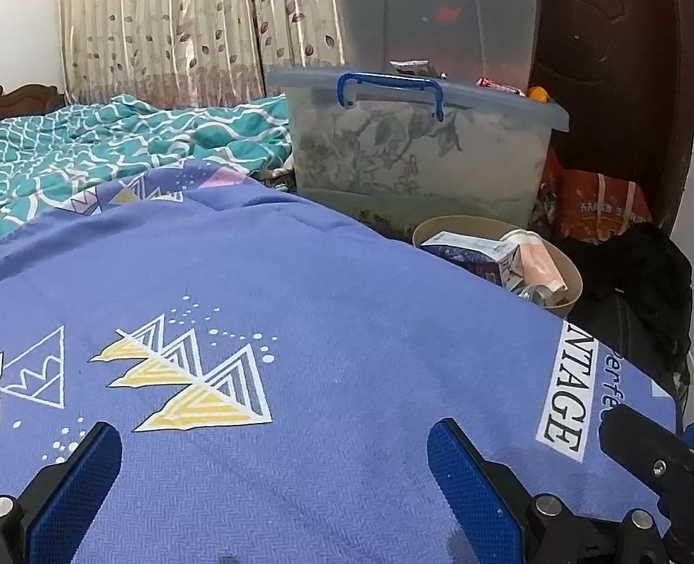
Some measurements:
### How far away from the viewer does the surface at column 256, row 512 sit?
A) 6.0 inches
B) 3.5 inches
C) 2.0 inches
A) 6.0 inches

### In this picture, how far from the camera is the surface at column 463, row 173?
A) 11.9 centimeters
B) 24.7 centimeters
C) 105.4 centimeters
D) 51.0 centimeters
D) 51.0 centimeters

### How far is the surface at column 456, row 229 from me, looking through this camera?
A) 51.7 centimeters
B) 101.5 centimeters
A) 51.7 centimeters

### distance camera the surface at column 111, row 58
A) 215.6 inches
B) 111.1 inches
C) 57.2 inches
C) 57.2 inches

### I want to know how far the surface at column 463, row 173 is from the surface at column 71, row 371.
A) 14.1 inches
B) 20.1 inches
B) 20.1 inches

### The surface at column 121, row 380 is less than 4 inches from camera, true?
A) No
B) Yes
A) No

